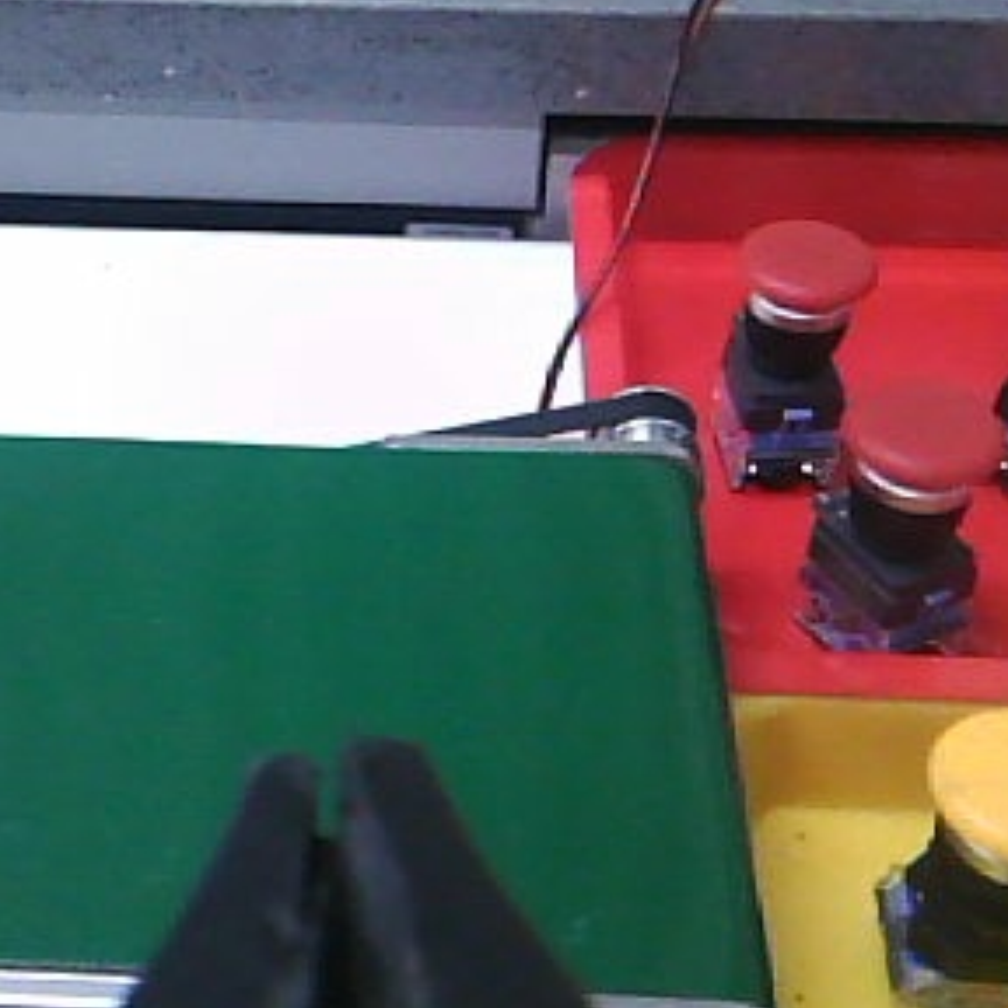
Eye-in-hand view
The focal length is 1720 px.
narrower than 49 mm, the red button near [806, 264]?
=> yes
